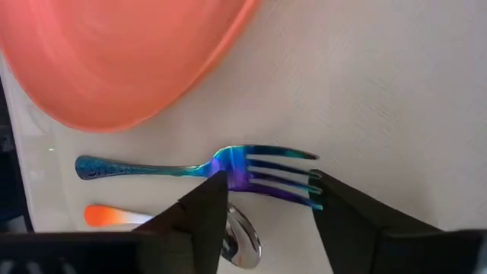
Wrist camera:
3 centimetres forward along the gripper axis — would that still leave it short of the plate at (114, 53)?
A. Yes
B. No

A. Yes

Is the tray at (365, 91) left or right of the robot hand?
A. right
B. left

A. right

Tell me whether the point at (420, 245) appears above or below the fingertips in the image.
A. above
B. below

B. below

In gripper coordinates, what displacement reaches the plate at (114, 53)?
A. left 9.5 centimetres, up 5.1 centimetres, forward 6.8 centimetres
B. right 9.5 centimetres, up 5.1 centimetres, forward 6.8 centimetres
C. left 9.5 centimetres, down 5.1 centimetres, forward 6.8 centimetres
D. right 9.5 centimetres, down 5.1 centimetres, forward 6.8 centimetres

A. left 9.5 centimetres, up 5.1 centimetres, forward 6.8 centimetres

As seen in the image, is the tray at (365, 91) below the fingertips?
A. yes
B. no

B. no

